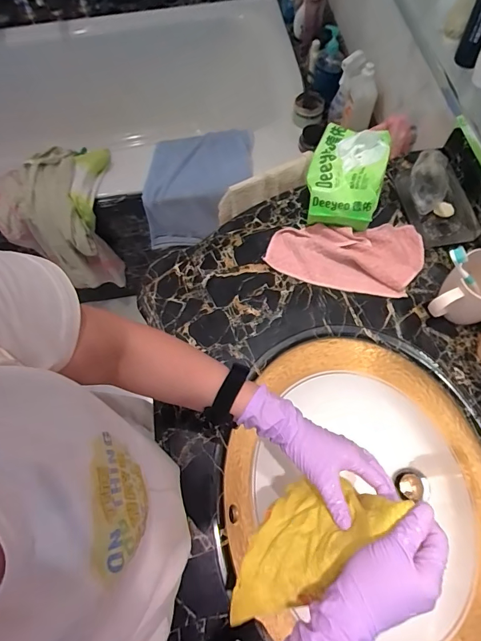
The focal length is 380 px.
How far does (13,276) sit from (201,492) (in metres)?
0.368

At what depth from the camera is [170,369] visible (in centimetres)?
42.4

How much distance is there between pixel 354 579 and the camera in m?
0.314

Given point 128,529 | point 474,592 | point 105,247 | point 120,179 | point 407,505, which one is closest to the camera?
point 128,529

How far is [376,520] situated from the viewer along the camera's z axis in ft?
1.181

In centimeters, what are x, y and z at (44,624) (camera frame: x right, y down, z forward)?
(-10.8, 16.7, 20.8)

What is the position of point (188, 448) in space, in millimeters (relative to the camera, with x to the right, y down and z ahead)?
(-73, 180, 536)

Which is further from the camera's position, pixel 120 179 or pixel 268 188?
pixel 120 179

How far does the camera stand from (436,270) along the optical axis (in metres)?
0.636

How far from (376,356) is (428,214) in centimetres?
25.8

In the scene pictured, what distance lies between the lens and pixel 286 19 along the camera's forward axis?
4.431 ft

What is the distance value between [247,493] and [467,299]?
427mm

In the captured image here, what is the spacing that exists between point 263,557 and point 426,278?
1.590ft

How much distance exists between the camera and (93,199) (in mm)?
1098

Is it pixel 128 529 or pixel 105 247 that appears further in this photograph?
pixel 105 247

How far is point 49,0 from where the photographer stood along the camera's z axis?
149.1 cm

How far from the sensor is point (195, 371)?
1.395 feet

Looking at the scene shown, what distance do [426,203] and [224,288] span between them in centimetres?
36.6

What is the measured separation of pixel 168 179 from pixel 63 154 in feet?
1.127

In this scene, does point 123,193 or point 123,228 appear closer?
point 123,193

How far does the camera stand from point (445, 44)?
55.4 centimetres

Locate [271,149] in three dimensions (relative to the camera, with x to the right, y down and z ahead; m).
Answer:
(0.090, -0.496, 1.099)

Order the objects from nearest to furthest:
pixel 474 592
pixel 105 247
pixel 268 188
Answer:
pixel 474 592
pixel 268 188
pixel 105 247
